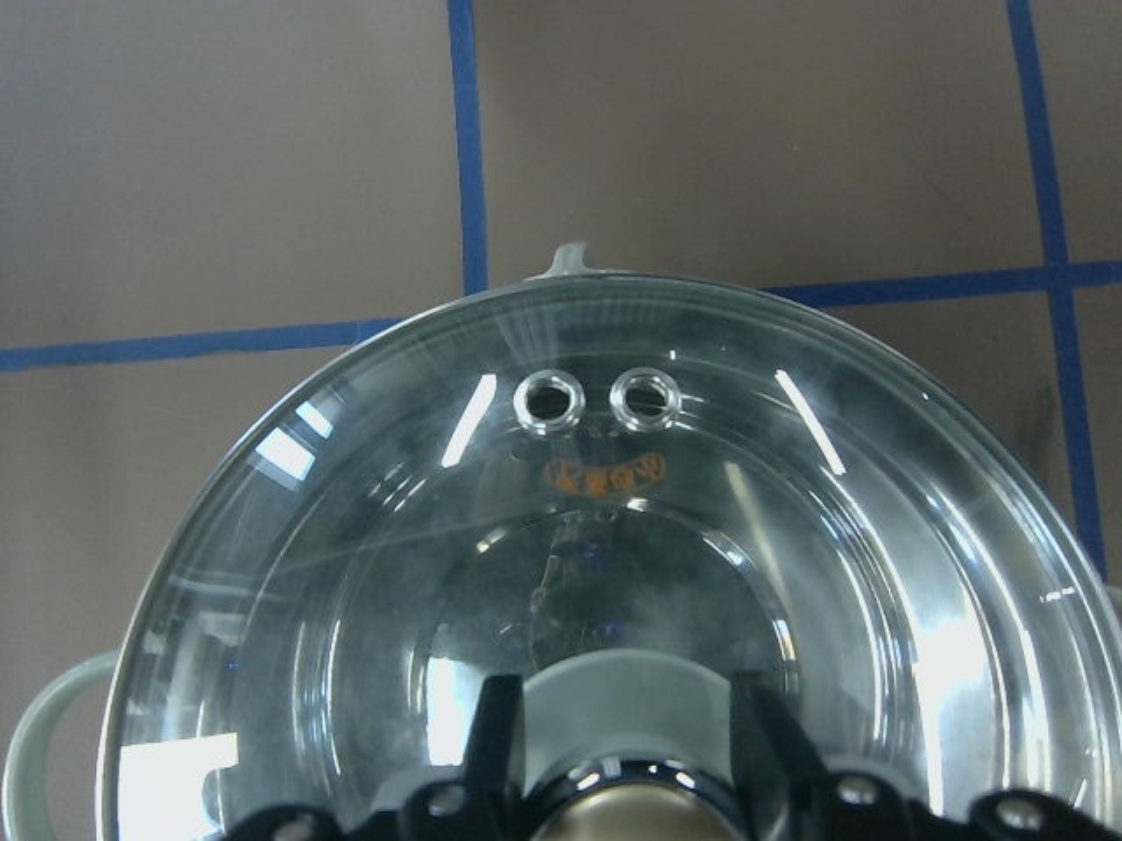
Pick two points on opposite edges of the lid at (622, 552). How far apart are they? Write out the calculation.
Actual size ≈ 21.4 cm
Opposite edges: (164, 560), (1076, 545)
Size in pixels = √((1076 - 164)² + (560 - 545)²) = 912 px
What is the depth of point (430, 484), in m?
0.236
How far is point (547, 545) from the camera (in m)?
0.256
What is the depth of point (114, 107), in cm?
34.9
